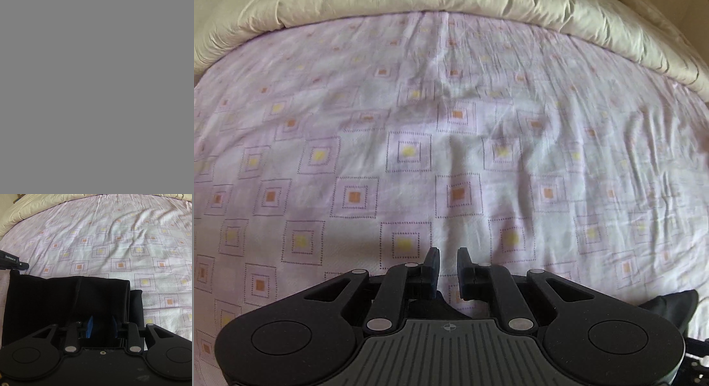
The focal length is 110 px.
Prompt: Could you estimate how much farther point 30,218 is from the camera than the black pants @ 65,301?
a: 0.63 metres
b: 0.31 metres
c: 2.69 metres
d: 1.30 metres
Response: b

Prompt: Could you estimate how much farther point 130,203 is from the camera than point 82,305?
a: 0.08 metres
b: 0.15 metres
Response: b

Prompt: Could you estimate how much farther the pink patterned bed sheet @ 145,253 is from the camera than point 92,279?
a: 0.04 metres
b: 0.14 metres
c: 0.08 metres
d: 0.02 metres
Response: a

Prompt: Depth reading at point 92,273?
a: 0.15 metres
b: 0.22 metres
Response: b

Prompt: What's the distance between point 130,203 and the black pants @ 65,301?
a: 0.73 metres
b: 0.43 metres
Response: b

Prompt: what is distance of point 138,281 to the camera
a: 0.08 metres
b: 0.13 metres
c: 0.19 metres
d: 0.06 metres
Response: c

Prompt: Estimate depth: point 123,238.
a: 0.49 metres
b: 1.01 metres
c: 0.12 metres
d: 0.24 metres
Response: d

